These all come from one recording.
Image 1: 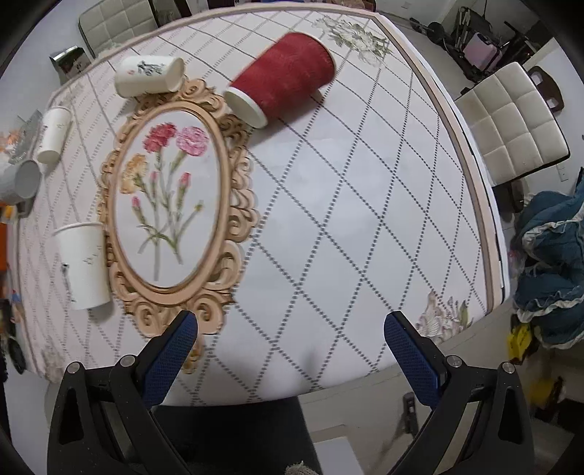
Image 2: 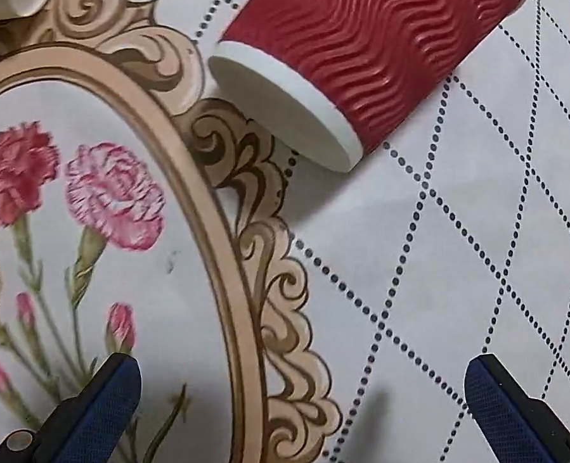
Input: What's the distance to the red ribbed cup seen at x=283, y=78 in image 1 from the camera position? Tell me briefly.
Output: 7.0 inches.
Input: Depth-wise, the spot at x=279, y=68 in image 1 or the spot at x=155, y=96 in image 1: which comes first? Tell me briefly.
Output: It looks like the spot at x=279, y=68 in image 1 is nearer.
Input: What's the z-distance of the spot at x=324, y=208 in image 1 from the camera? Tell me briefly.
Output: 9.1 inches, roughly.
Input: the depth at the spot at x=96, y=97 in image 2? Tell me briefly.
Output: That's 5.8 inches.
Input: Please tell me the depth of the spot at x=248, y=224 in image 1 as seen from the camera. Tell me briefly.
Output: Roughly 8.8 inches from the viewpoint.
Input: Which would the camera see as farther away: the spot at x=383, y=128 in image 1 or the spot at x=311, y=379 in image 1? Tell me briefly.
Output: The more distant is the spot at x=383, y=128 in image 1.
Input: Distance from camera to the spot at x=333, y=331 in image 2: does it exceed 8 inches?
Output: no
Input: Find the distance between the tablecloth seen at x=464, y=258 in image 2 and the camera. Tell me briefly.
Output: About 6.5 inches.
